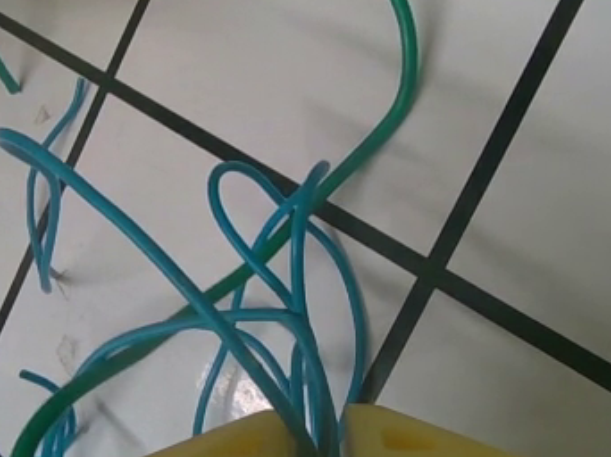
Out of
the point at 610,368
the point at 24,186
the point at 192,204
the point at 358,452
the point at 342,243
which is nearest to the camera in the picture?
the point at 358,452

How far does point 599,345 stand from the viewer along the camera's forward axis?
11.5 cm

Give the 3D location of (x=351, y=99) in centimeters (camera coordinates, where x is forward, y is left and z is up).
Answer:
(14.2, -0.9, 2.6)

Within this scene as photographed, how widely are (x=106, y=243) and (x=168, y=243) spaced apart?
0.066ft

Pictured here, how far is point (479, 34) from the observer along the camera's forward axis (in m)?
0.130

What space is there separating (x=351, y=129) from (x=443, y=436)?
0.243 ft

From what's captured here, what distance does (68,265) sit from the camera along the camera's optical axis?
0.179 meters

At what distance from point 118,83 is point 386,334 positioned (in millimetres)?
95

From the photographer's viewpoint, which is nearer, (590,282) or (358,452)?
(358,452)

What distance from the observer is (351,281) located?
13.7 cm

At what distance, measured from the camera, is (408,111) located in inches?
5.34

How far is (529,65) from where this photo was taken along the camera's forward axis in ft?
0.408

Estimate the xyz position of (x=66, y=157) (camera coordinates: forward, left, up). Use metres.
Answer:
(0.184, 0.062, 0.019)

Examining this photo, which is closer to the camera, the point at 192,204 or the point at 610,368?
the point at 610,368

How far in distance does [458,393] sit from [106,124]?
10.8 cm

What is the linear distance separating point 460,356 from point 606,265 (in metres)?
0.029

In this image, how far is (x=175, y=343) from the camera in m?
0.159

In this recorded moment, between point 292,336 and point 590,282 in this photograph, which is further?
point 292,336

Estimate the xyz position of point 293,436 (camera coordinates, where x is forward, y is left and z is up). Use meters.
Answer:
(0.094, 0.002, -0.027)

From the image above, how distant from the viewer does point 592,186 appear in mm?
117

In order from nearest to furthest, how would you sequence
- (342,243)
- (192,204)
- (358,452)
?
(358,452), (342,243), (192,204)

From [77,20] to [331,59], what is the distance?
82 mm

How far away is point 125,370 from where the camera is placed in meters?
0.166
